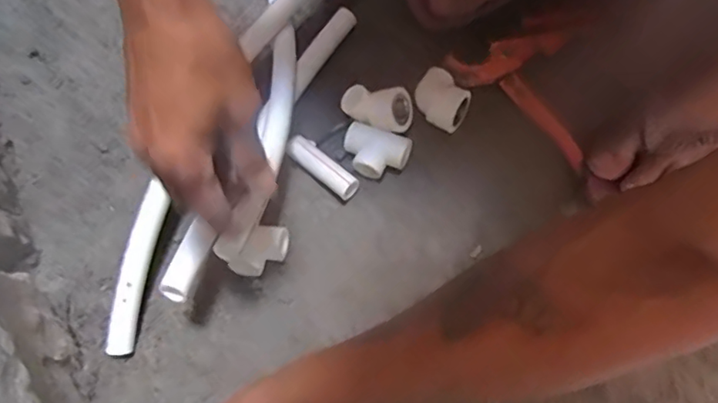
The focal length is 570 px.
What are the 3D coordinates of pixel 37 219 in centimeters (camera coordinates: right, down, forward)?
(-27.9, 1.6, 49.9)

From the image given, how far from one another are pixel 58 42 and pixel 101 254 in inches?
9.35

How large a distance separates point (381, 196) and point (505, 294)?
236 mm

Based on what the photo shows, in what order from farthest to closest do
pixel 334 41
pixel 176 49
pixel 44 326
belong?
pixel 334 41, pixel 44 326, pixel 176 49

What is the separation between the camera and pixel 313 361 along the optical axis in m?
0.355

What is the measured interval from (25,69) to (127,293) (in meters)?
0.276

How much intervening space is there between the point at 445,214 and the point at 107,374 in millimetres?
307

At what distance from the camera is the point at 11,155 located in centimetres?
52.1

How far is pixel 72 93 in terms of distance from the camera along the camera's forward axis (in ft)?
1.845

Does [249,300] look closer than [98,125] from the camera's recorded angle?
Yes

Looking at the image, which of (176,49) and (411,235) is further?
(411,235)

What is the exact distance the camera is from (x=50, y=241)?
49.5 centimetres

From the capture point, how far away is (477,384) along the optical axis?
27.6cm

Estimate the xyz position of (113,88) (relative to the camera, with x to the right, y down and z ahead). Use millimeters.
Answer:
(-241, -111, 565)

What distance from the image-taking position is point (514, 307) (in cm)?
26.7

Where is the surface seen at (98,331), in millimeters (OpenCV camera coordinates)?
(-213, 106, 470)

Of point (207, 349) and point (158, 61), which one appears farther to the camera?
point (207, 349)

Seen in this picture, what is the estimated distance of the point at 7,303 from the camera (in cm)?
39.2

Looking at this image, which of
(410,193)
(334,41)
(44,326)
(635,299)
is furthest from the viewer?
(334,41)

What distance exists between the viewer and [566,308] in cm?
25.2

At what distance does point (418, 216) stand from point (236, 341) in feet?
0.606

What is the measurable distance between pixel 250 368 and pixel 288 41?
0.287 metres

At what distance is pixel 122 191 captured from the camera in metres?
0.524
